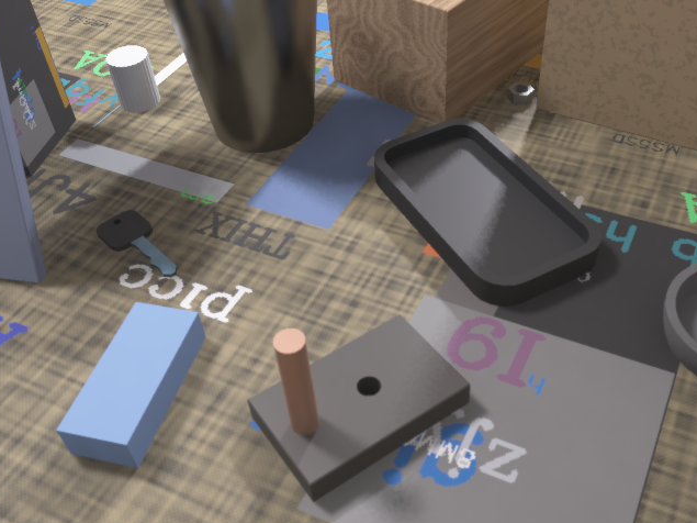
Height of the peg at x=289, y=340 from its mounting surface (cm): 4.7
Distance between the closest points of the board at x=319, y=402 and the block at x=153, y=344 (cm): 3.4
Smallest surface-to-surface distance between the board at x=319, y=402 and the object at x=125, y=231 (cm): 9.1
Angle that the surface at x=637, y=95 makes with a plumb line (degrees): 0
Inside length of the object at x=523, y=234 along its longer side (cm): 10.9
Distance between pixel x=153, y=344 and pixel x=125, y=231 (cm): 9.2
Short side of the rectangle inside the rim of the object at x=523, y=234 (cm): 5.4
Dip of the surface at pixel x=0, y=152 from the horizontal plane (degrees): 72
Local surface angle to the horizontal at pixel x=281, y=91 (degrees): 83
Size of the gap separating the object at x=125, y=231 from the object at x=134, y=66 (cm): 9.4
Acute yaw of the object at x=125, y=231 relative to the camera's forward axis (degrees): 38
